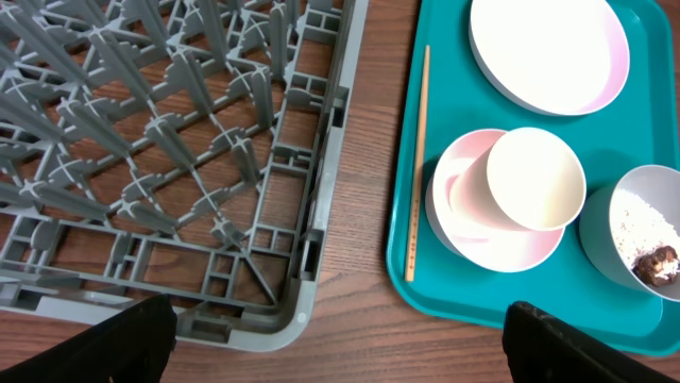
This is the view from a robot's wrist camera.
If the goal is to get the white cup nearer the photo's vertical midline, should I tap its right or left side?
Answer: right
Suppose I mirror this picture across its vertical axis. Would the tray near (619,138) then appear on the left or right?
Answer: left
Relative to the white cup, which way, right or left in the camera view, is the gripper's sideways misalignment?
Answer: left
